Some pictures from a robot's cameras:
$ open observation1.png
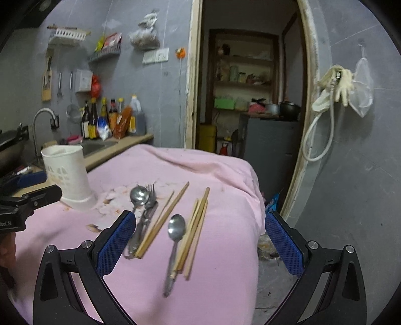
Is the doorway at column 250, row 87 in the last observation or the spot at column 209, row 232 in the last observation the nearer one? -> The spot at column 209, row 232 in the last observation
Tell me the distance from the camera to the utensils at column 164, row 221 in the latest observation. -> Roughly 10.4 in
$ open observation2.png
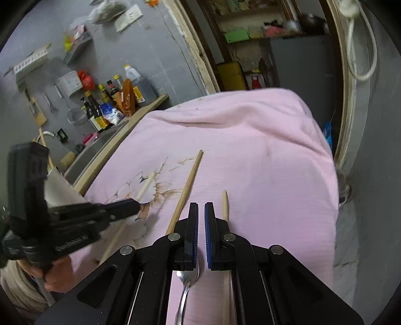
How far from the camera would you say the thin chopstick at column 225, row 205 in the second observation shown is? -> Roughly 6.4 in
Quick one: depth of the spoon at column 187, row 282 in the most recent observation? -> Roughly 4.5 in
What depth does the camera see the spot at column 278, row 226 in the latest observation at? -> Roughly 4.7 in
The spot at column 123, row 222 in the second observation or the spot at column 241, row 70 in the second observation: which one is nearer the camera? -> The spot at column 123, row 222 in the second observation
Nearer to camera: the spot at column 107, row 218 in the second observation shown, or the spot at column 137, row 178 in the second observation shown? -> The spot at column 107, row 218 in the second observation shown
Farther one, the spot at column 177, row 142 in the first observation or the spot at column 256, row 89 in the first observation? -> The spot at column 256, row 89 in the first observation
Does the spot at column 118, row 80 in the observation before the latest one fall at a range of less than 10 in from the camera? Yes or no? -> No
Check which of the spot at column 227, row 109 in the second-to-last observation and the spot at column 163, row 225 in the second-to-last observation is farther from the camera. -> The spot at column 227, row 109 in the second-to-last observation
